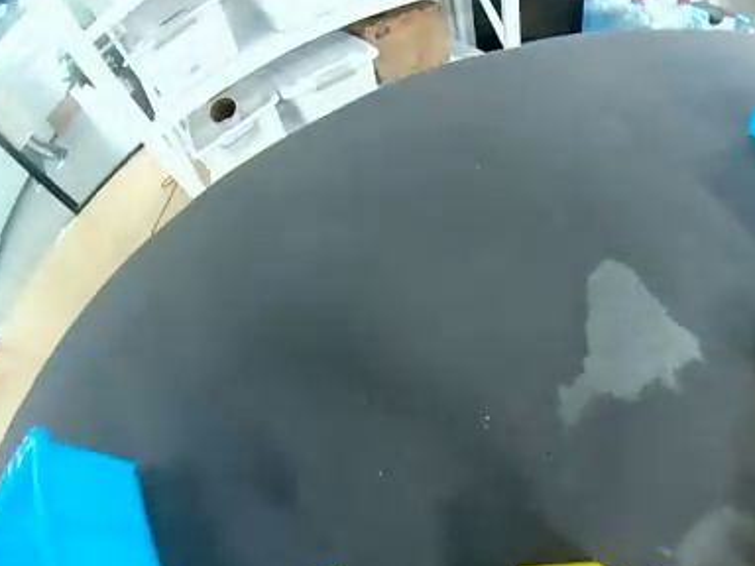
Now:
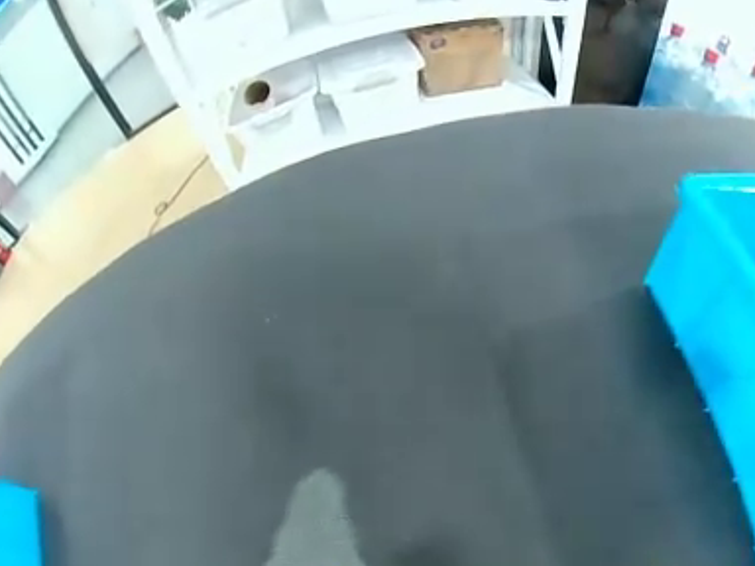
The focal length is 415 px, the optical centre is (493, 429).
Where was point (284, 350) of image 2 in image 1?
[506, 185]
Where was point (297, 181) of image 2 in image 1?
[419, 85]
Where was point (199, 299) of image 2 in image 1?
[361, 174]
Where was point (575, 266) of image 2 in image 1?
[698, 123]
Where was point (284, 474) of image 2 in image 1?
[566, 274]
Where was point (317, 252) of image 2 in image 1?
[489, 122]
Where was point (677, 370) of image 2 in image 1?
out of view
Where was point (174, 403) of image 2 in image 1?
[375, 257]
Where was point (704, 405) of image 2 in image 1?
out of view
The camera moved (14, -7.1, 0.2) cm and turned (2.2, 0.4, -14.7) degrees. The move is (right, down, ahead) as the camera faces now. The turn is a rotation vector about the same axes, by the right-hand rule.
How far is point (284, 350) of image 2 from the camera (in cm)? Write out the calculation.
In image 1: (506, 185)
Lens distortion: too large to triangulate
Depth ≈ 18.5 cm
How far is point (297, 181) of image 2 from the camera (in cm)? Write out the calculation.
In image 1: (419, 85)
Lens distortion: too large to triangulate
Depth ≈ 21.9 cm
